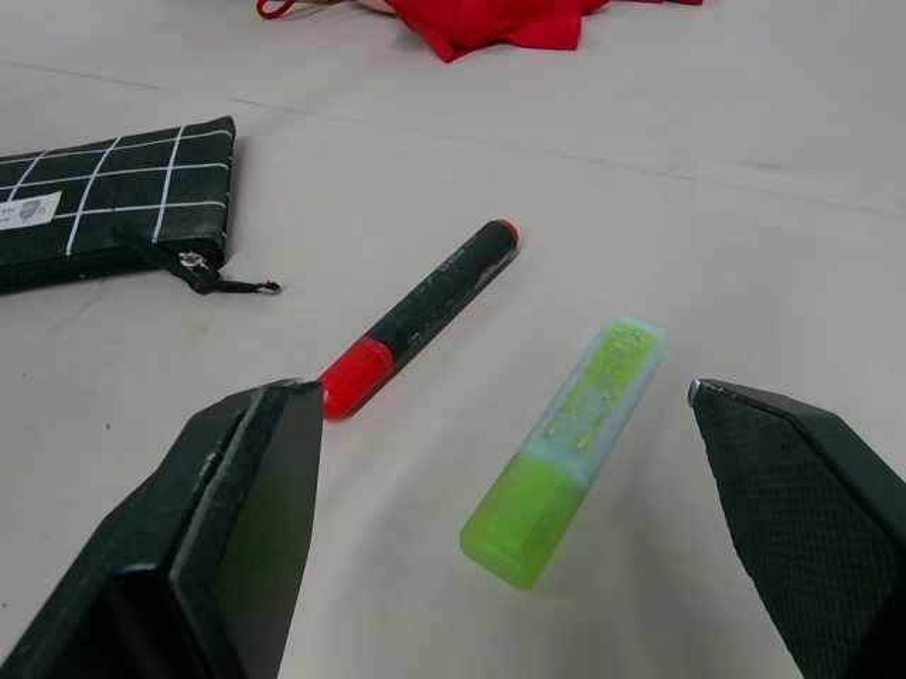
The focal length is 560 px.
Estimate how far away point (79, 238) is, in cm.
26.0
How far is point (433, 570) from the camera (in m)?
0.156
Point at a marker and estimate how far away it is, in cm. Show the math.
Position in the image: (419, 320)
Edges: (399, 302), (433, 337)
Apparent span = √((433 - 399)² + (337 - 302)²) = 49 px
Real span ≈ 1.9 cm
Depth = focal length · real span / apparent span = 560 · 1.9 / 49 = 21.7 cm
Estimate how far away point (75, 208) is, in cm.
27.5
